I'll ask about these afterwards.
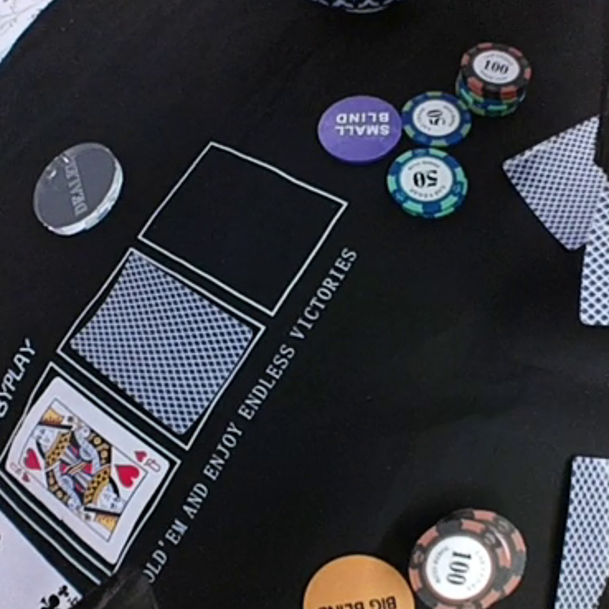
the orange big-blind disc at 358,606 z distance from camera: 22 centimetres.
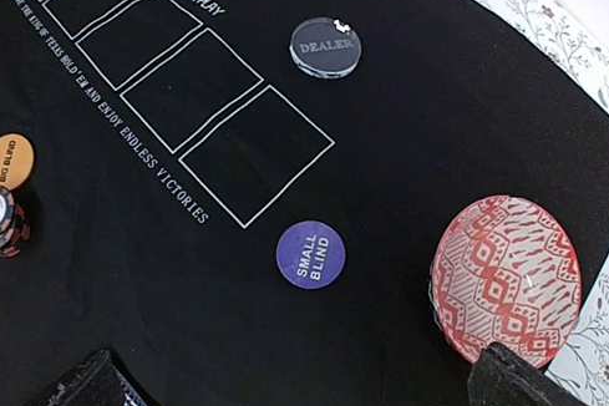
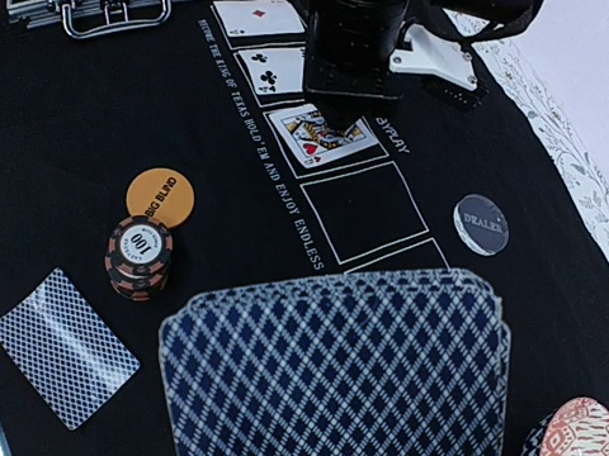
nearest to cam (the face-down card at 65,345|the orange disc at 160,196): The face-down card.
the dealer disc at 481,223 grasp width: 6 centimetres.
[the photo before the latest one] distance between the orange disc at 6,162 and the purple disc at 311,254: 25 centimetres.
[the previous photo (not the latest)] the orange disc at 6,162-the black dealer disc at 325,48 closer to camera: The orange disc.
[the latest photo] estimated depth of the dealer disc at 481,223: 39 centimetres.
